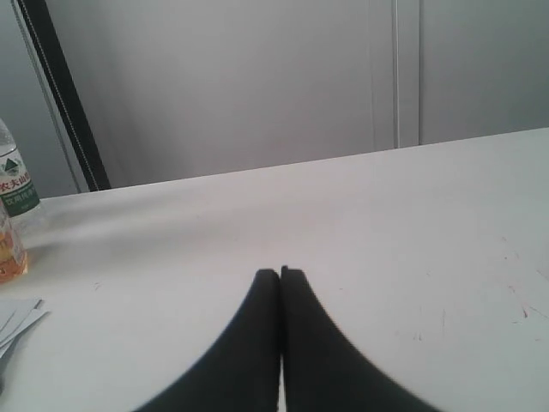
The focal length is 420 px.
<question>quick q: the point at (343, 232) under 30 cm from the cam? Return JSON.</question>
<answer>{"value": false}</answer>
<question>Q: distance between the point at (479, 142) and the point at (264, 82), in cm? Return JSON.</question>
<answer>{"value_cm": 50.3}</answer>
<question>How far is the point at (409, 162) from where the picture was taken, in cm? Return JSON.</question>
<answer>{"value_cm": 67.9}</answer>
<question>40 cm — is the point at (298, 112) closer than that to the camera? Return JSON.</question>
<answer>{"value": false}</answer>
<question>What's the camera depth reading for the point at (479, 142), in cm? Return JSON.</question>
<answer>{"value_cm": 71.3}</answer>
